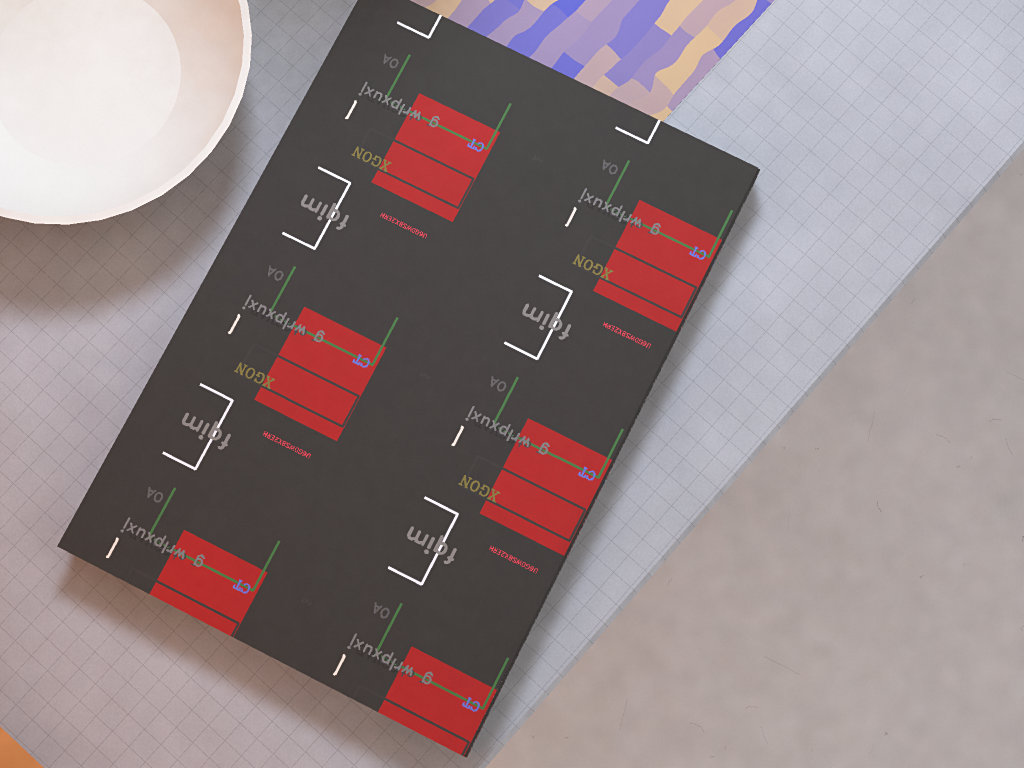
**Question:** how far is pixel (913, 594) from the book at (412, 367) in real life
**Answer:** 100.1 centimeters

**Question:** What's the extra depth of pixel (1022, 394) beyond pixel (536, 106)?
**Answer:** 91.9 centimeters

**Question:** Can you tell how far the book at (412, 367) is from the camera?
**Answer:** 70.4 centimeters

**Question:** If you stretched a string from pixel (730, 13) straight to pixel (1, 692), how long would it be?
**Answer:** 38.6 centimeters

**Question:** What's the as-the-crow-flies distance from pixel (1022, 394) to pixel (536, 106)?
**Answer:** 102.5 centimeters

